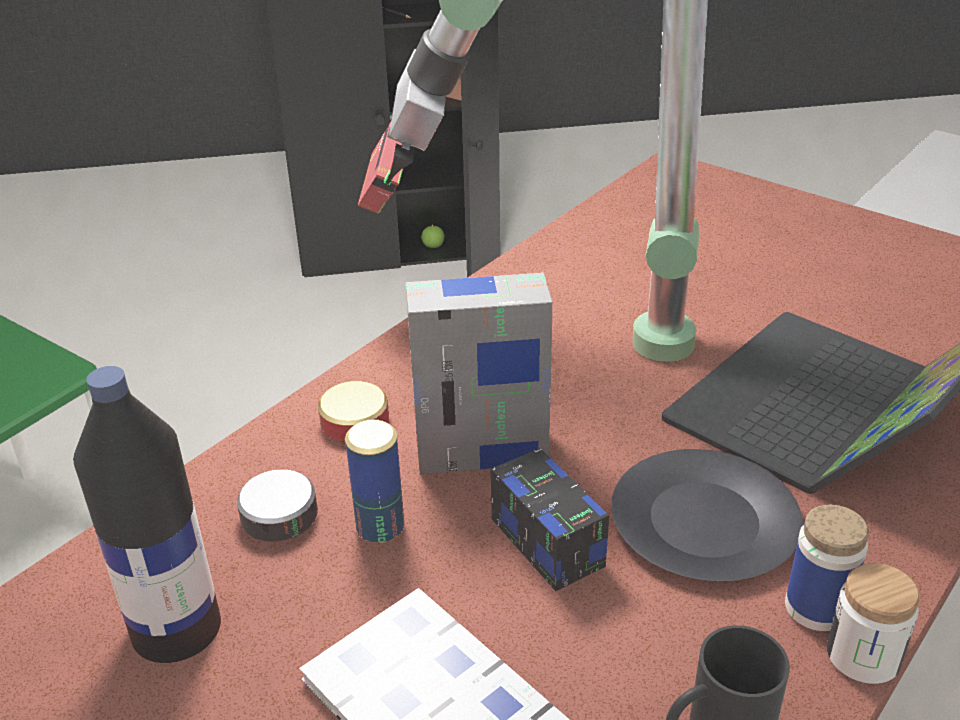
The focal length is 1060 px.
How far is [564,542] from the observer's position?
1048 millimetres

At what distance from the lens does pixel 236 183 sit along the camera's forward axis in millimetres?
3690

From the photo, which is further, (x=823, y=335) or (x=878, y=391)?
(x=823, y=335)

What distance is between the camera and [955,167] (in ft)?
9.76

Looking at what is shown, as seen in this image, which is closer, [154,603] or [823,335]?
[154,603]

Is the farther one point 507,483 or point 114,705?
point 507,483

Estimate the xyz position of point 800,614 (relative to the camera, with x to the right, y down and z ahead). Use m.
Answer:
(0.311, 0.247, 1.030)

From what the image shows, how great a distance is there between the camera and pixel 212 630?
1.04m

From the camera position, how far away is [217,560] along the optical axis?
1128 mm

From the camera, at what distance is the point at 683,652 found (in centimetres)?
101.9

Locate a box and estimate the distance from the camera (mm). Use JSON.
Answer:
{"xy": [480, 369], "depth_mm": 1152}

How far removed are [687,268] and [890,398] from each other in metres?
0.30

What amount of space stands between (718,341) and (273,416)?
60.0 cm

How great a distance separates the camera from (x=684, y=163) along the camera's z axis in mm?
1251

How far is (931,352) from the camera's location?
1.41 meters

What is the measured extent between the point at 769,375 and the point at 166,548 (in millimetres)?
782

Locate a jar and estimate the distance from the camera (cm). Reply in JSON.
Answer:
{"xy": [824, 563], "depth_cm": 97.9}

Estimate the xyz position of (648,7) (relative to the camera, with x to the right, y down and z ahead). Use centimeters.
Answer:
(60.4, -126.3, 380.3)

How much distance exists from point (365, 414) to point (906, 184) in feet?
7.07
